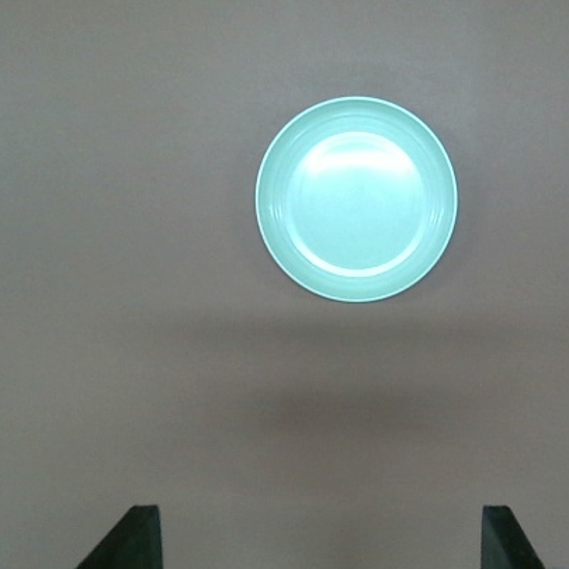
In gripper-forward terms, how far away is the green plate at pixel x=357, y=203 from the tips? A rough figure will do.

Estimated 40 cm.

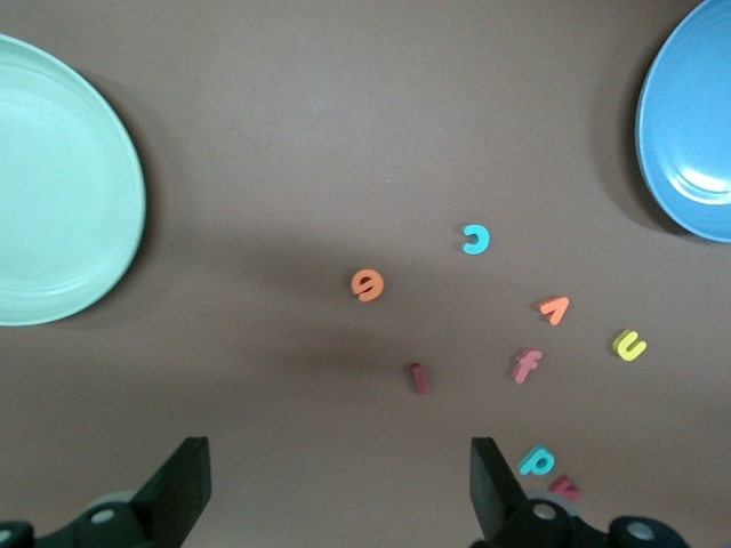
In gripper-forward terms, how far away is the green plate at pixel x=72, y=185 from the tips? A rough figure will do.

Estimated 17 cm.

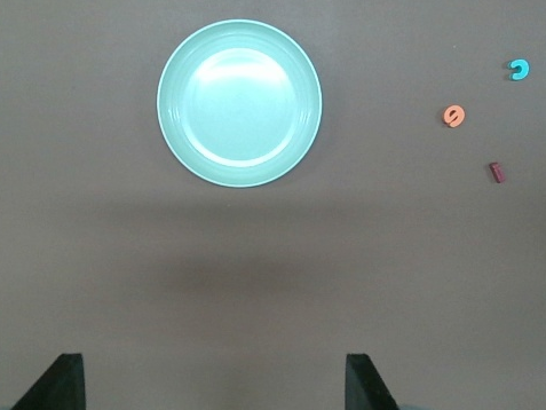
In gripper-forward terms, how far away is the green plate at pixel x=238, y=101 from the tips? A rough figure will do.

Estimated 40 cm.

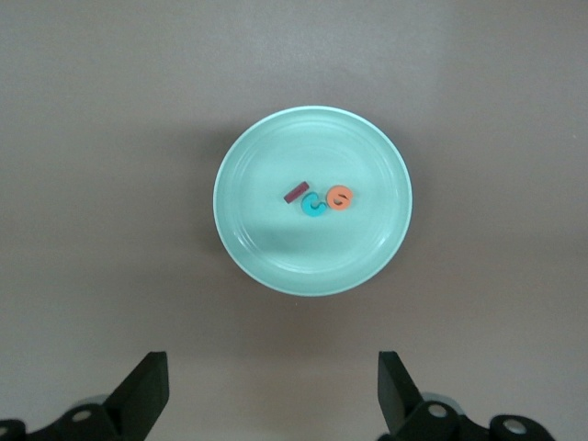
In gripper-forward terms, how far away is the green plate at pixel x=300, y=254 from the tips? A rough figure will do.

Estimated 23 cm.

